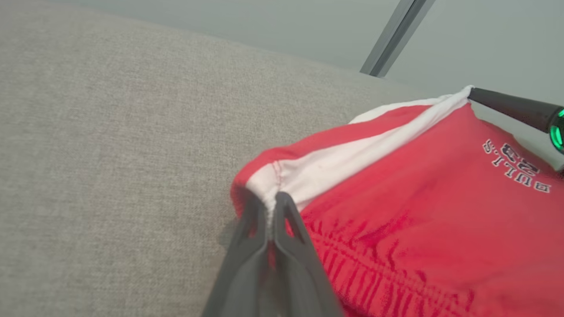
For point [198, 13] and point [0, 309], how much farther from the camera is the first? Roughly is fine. 43 cm
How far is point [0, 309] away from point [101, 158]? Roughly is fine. 7 cm
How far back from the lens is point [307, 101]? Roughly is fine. 24 cm
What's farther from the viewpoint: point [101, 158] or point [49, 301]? Point [101, 158]
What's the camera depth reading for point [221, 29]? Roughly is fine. 54 cm
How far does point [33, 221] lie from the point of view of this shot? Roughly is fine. 10 cm
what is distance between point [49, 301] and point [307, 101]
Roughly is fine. 20 cm
